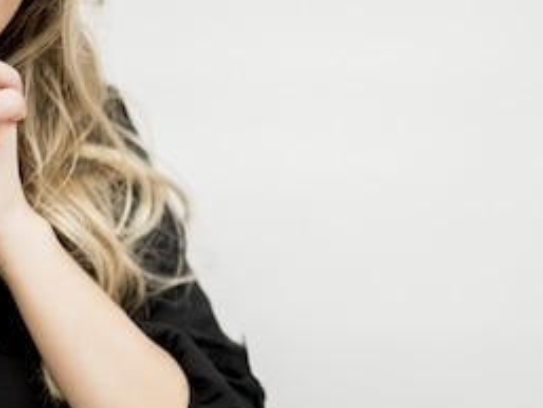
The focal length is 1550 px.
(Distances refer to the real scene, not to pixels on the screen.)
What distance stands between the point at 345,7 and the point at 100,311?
99cm

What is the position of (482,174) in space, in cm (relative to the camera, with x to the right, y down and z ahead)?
(34, -5, 249)

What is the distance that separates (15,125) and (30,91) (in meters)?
0.15

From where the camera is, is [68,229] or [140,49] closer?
[68,229]

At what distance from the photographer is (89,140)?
1810mm

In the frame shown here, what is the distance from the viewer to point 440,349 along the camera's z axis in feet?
8.25

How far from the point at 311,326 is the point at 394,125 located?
0.34 meters

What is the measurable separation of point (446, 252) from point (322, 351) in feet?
0.87

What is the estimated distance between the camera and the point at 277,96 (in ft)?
7.67

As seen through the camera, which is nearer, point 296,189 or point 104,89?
point 104,89

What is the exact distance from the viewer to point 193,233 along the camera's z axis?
230cm

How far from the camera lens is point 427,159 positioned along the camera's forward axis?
2454 mm

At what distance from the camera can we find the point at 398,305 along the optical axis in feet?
8.11

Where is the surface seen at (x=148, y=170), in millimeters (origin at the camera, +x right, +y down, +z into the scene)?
(-142, -39, 1806)

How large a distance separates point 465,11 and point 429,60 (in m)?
0.10

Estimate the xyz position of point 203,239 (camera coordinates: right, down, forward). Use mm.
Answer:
(-100, 53, 2309)

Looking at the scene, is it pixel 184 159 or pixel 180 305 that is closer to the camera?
pixel 180 305

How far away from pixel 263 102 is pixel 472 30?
379mm

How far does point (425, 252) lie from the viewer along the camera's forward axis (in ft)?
8.13

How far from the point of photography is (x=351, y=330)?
2.44m

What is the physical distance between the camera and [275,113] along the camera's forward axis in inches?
92.0
